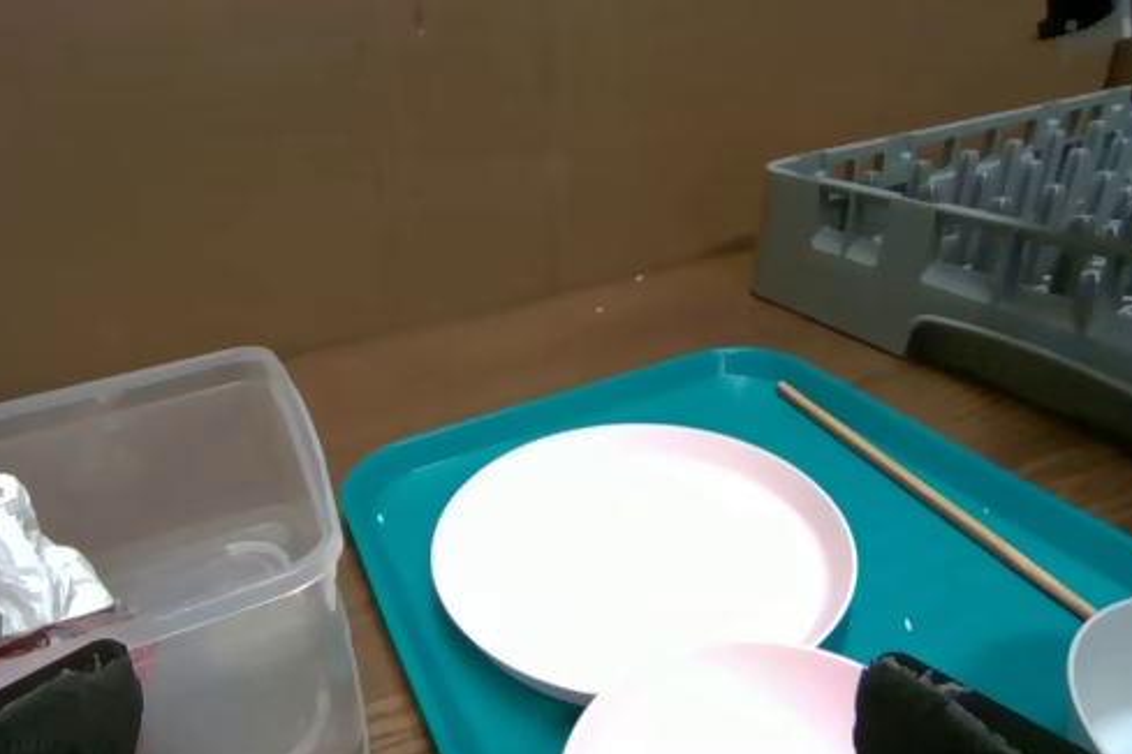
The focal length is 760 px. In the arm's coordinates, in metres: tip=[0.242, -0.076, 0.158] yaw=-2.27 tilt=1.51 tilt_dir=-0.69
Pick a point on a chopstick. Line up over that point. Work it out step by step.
Chopstick: at (927, 491)
Spot straight below the gripper: below the picture
Error right in the picture ≈ 0.200 m
Error up in the picture ≈ 0.240 m
Picture right, in the arm's axes = (cos(yaw), sin(yaw)) = (cos(-2.27), sin(-2.27)) = (-0.644, -0.765)
Picture up, in the arm's axes = (-sin(yaw), cos(yaw)) = (0.765, -0.644)
Move = error right · picture right + error up · picture up = 0.200 · (-0.644, -0.765) + 0.240 · (0.765, -0.644) = (0.055, -0.308) m
Target = tip + move = (0.242, -0.076) + (0.055, -0.308) = (0.297, -0.384) m
Distance to move = √(0.055² + (-0.308)²) = 0.313 m
Already lined up (within 0.02 m)? 0.313 ≥ 0.02, so no
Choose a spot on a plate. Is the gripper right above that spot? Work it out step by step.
Plate: at (640, 544)
Spot straight below the gripper: below the picture
Error right in the picture ≈ 0.054 m
Error up in the picture ≈ 0.219 m
Picture right, in the arm's axes = (cos(yaw), sin(yaw)) = (cos(-2.27), sin(-2.27)) = (-0.644, -0.765)
Picture up, in the arm's axes = (-sin(yaw), cos(yaw)) = (0.765, -0.644)
Move = error right · picture right + error up · picture up = 0.054 · (-0.644, -0.765) + 0.219 · (0.765, -0.644) = (0.133, -0.182) m
Target = tip + move = (0.242, -0.076) + (0.133, -0.182) = (0.375, -0.258) m
Distance to move = √(0.133² + (-0.182)²) = 0.225 m
Lined up (within 0.02 m)? 0.225 ≥ 0.02, so no
